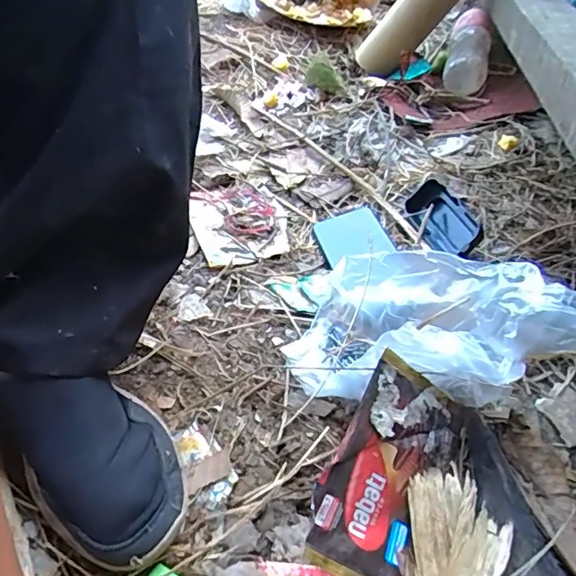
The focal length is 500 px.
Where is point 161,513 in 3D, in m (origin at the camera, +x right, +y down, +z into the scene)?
(-0.087, 0.154, 0.348)

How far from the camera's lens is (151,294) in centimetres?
38.6

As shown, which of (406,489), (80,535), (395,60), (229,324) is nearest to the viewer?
(80,535)

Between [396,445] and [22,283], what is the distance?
0.291 m

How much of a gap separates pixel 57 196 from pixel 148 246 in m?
0.071

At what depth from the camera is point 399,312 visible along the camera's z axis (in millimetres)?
432

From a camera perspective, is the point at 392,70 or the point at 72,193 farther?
the point at 392,70

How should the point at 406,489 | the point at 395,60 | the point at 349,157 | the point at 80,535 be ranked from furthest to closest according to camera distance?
the point at 395,60 → the point at 349,157 → the point at 406,489 → the point at 80,535

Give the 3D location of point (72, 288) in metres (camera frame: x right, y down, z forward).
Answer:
(-0.154, 0.000, 0.357)

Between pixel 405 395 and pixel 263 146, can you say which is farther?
pixel 263 146

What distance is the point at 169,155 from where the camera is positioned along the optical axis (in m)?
0.363

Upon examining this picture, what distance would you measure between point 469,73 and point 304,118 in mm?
270

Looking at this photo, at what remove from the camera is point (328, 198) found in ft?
2.086

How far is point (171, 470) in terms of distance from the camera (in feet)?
1.223

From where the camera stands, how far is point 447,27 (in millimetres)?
922

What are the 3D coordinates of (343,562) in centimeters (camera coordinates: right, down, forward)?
(3.7, 18.3, 34.2)

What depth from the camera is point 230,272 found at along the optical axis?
21.47 inches

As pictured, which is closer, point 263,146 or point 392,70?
point 263,146

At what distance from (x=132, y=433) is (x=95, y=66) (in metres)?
0.260

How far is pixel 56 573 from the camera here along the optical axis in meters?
0.347

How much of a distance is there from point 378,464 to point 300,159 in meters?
0.466

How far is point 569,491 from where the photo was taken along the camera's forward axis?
382 mm

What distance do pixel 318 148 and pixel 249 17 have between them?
0.463 m
